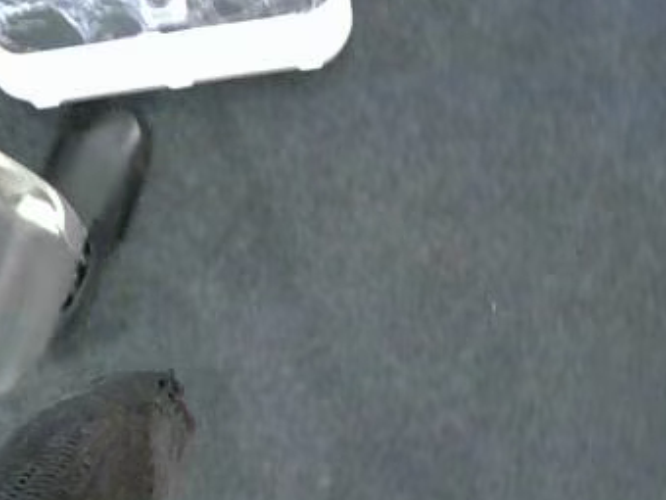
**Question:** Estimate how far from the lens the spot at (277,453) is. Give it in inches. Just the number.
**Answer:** 26.5

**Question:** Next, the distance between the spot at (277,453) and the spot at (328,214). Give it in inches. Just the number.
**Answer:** 8.2

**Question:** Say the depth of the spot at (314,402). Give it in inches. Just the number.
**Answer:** 26.3

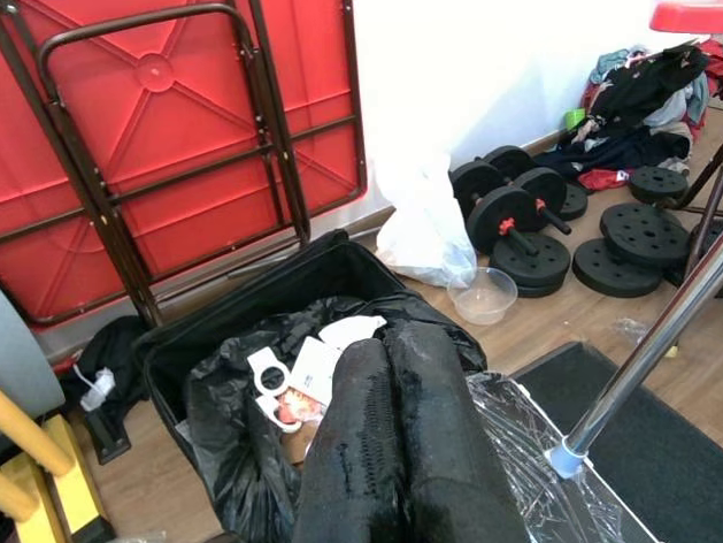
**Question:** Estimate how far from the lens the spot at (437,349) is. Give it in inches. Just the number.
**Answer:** 3.4

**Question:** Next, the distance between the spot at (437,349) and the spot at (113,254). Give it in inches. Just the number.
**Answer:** 38.6

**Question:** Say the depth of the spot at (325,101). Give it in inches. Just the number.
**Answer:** 42.8

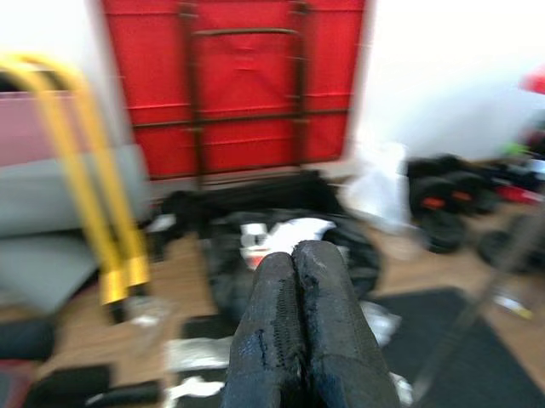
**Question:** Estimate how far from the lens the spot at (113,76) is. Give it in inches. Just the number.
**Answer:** 42.4

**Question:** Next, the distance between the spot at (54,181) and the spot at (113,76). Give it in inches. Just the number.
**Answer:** 14.6

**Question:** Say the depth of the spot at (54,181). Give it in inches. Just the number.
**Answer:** 39.0

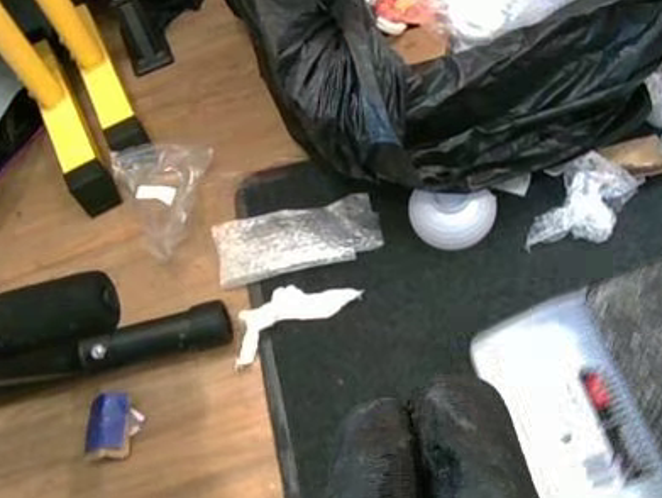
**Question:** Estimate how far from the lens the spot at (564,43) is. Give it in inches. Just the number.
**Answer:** 29.0

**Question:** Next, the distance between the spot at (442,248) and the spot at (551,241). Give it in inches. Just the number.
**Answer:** 5.1

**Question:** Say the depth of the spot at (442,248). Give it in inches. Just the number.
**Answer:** 32.6

